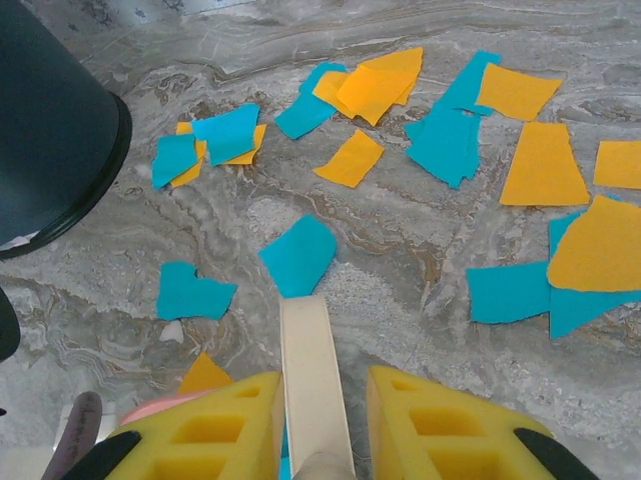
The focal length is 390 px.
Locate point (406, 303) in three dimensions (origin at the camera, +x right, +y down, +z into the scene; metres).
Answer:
(0.056, 0.042, 0.262)

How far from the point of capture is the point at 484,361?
0.766 feet

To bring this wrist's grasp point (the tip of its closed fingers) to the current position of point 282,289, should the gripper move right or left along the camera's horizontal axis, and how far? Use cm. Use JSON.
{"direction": "left", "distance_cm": 3.0}

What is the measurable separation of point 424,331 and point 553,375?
75mm

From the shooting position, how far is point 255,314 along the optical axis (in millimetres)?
289

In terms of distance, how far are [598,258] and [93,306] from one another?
382 millimetres

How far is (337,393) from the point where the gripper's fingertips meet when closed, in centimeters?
6.1

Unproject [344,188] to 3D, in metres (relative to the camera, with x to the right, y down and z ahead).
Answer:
(0.018, -0.042, 0.317)

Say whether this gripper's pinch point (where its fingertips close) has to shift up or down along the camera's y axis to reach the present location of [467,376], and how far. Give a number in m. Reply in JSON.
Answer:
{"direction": "down", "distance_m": 0.046}

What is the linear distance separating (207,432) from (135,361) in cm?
26.3

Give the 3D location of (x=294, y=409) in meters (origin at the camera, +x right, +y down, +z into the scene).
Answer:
(-0.010, 0.063, 0.145)

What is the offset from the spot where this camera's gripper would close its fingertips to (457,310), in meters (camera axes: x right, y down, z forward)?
(0.086, 0.010, 0.158)

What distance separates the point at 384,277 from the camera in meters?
0.28

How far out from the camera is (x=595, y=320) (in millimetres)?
227

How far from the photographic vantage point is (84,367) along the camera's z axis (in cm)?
30.9

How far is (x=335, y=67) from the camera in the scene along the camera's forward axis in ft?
1.26

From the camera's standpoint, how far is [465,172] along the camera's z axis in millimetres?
293

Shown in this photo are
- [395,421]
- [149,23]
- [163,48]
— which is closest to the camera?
[395,421]

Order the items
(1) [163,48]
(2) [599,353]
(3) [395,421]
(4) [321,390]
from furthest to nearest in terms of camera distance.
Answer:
(1) [163,48]
(2) [599,353]
(4) [321,390]
(3) [395,421]

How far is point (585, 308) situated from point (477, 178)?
0.11 metres

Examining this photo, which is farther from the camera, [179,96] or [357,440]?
[179,96]

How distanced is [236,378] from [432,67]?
0.31 meters

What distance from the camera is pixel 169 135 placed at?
408mm

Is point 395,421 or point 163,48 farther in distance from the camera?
point 163,48

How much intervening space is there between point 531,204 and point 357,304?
0.452 ft

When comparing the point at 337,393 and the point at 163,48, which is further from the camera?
the point at 163,48

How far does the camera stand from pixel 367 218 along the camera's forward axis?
0.982 ft
